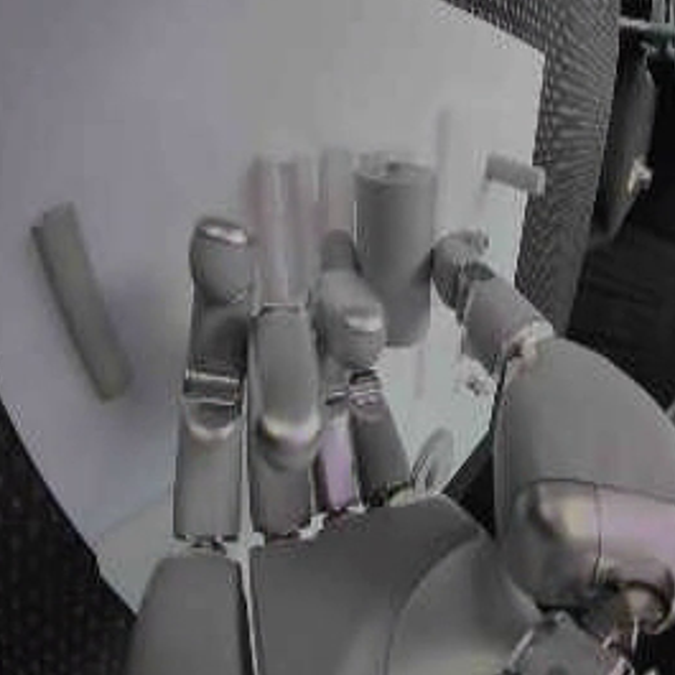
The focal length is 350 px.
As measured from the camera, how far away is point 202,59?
0.099 meters

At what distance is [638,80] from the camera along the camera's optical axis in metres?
0.748

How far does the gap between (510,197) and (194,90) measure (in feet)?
0.852

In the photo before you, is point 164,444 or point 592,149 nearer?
point 164,444

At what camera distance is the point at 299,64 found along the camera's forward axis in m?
0.119

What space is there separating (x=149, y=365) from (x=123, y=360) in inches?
0.67

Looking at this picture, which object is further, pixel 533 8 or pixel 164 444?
pixel 533 8

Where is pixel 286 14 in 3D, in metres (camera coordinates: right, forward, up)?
(-0.025, 0.108, 0.097)

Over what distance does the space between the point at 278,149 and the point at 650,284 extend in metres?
2.154

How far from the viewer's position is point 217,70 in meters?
0.104

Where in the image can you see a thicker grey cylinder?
[398, 248]

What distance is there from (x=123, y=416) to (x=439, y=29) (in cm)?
21.3

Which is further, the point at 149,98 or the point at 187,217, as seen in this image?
the point at 187,217

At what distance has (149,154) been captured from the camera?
10.2 centimetres

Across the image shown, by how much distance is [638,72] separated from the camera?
2.372ft

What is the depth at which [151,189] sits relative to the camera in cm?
10.6

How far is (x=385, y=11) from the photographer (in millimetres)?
129

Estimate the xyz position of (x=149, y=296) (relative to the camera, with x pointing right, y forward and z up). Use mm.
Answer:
(-70, 119, 11)
